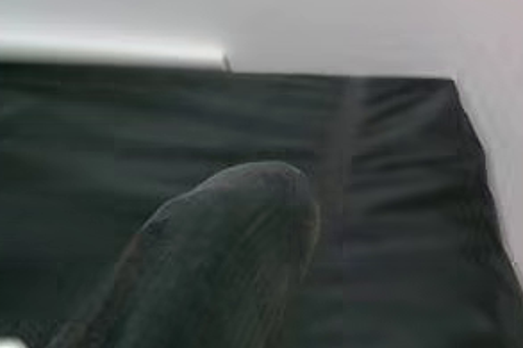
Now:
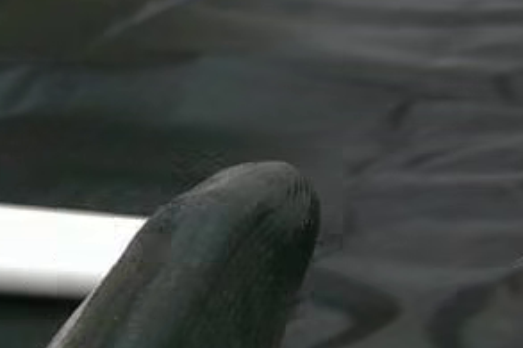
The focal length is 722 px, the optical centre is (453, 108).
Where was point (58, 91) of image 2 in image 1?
out of view
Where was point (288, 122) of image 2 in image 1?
[73, 251]
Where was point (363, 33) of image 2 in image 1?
[143, 169]
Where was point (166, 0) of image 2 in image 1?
out of view
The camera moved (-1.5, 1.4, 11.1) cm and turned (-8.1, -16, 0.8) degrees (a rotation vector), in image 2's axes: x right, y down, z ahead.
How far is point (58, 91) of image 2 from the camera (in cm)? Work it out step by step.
Match in image 1: out of view, so can't triangulate
Estimated depth ~ 31.5 cm
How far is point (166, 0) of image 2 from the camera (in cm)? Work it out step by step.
Match in image 1: out of view, so can't triangulate
Estimated depth ~ 45.5 cm
